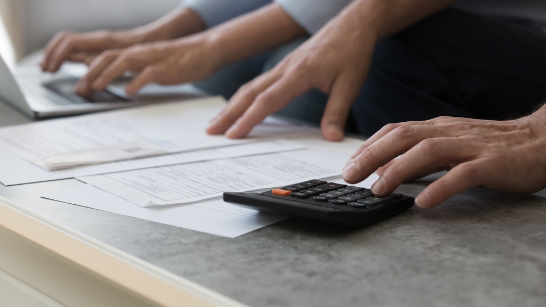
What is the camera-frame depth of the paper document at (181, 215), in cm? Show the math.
Edge pixels: (44, 197), (284, 218)
Actual span across the line of sight ≈ 22.8 cm
Span in the image = √((284 − 44)² + (218 − 197)²) = 241 px
Focal length ≈ 1110 px
Distance from the camera = focal length × actual span / span in the image = 1110 × 22.8 / 241 = 105.0 cm
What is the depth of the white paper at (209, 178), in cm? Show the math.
Edge pixels: (81, 180), (337, 173)
Actual span across the line of sight ≈ 26.7 cm
Span in the image = √((337 − 81)² + (180 − 173)²) = 256 px
Distance from the camera = focal length × actual span / span in the image = 1110 × 26.7 / 256 = 115.8 cm
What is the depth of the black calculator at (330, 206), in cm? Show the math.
Edge pixels: (224, 193), (414, 203)
Actual span across the line of sight ≈ 17.4 cm
Span in the image = √((414 − 224)² + (203 − 193)²) = 190 px
Distance from the camera = focal length × actual span / span in the image = 1110 × 17.4 / 190 = 101.7 cm
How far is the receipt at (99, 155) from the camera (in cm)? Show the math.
Edge pixels: (36, 165), (156, 147)
Actual span across the line of sight ≈ 13.6 cm
Span in the image = √((156 − 36)² + (165 − 147)²) = 121 px
Distance from the camera = focal length × actual span / span in the image = 1110 × 13.6 / 121 = 124.8 cm
